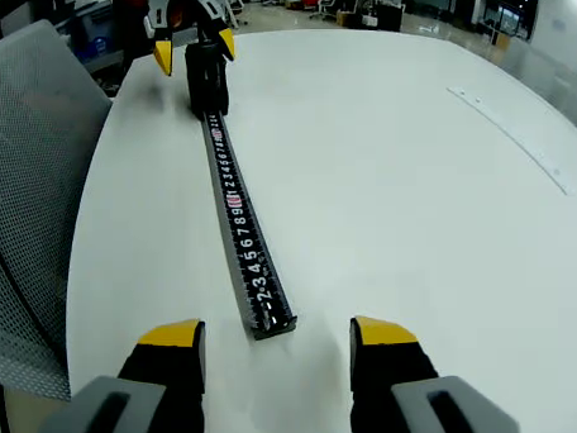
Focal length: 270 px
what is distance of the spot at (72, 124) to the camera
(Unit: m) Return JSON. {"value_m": 0.244}
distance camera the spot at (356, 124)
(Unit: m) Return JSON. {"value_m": 0.290}
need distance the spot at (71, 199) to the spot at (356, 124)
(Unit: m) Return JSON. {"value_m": 0.339}
